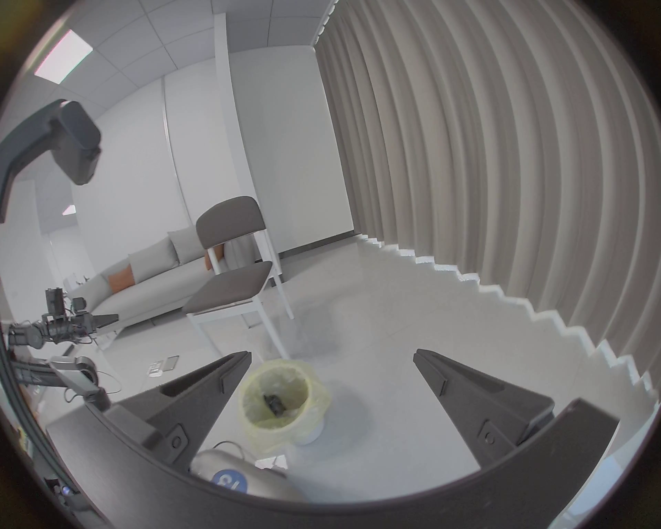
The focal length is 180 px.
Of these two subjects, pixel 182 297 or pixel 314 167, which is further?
pixel 314 167

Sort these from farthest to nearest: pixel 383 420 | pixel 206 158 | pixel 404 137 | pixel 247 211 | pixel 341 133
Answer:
1. pixel 341 133
2. pixel 206 158
3. pixel 404 137
4. pixel 247 211
5. pixel 383 420

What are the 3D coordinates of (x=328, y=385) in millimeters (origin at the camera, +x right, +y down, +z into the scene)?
(-10, 487, 638)

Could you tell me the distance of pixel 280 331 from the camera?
1011mm

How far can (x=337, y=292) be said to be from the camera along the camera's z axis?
4.242 feet

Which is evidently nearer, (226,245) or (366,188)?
(226,245)

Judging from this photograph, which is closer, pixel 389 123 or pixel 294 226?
pixel 389 123

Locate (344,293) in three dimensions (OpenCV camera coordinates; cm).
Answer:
(10.1, 20.4, 125.4)

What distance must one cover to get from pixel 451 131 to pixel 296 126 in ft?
6.075

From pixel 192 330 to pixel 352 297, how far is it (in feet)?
4.289

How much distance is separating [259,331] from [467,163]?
1.640 m

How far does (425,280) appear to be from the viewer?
3.778 ft

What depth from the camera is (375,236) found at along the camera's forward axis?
2.102 m

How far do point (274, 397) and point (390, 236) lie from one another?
1729 millimetres

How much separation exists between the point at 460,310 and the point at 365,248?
1329 millimetres

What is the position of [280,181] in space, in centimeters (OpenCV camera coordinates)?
(-61.9, -103.2, 204.5)

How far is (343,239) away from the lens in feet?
8.536

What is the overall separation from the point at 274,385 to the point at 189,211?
2.240 m

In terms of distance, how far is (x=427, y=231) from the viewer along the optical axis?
53.50 inches

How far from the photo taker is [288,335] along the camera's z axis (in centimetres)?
96.7

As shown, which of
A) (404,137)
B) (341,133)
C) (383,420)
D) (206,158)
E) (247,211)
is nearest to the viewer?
(383,420)

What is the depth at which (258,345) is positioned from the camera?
0.929 metres

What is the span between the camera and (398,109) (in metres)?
1.015
